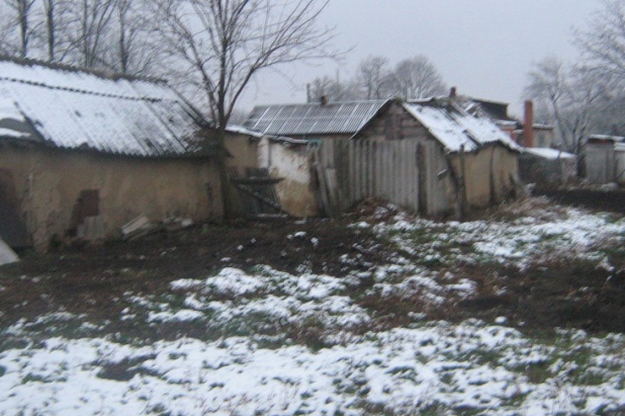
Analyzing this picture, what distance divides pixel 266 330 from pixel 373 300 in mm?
1620

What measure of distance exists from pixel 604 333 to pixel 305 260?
4.71 meters

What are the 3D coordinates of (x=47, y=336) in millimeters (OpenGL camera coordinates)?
(-2672, -1293, -6656)

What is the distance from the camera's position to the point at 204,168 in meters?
14.3

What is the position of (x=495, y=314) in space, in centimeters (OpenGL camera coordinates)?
(197, -115, -727)

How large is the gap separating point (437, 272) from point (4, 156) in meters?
6.81

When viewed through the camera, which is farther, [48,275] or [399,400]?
[48,275]

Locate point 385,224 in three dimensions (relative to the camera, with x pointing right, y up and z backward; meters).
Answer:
(1.44, -0.32, -13.15)

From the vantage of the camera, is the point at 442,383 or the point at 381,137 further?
the point at 381,137

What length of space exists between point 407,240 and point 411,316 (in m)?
4.30

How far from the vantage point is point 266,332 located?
707cm

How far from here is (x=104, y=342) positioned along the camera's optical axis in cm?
657

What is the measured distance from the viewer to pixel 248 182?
14.9m

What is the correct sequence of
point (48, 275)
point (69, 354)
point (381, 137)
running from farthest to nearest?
point (381, 137)
point (48, 275)
point (69, 354)

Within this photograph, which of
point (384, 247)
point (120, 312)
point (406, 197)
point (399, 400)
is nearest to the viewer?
point (399, 400)

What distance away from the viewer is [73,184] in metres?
11.3

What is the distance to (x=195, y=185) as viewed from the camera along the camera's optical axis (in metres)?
14.1

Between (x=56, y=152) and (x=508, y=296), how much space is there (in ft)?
24.8

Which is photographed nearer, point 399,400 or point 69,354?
point 399,400

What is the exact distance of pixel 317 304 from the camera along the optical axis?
8.01 meters

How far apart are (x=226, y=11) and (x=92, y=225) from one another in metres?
5.44

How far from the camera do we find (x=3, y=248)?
9.75 m

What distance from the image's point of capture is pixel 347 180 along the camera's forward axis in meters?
14.9
